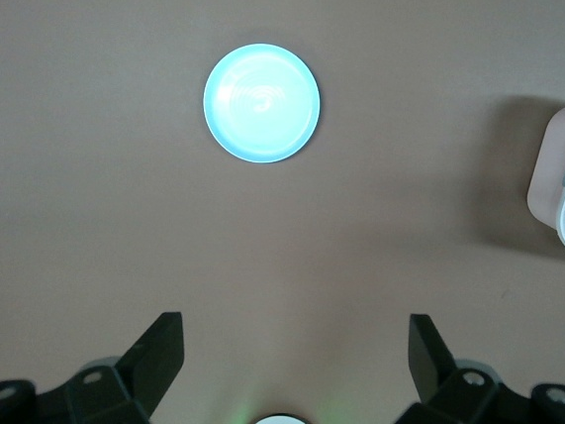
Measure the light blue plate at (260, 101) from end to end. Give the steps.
Actual size ≈ 18.4 cm
Endpoints: (261, 44), (261, 161)
Size in pixels = 161 - 44 = 117 px
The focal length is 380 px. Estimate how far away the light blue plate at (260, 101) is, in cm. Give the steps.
Depth = focal length · actual size / size in pixels = 380 · 18.4 / 117 = 59.8 cm
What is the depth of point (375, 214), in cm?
65.2
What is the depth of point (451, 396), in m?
0.098
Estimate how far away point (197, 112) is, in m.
0.627
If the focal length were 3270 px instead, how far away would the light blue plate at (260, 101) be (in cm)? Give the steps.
Depth = focal length · actual size / size in pixels = 3270 · 18.4 / 117 = 514.3 cm
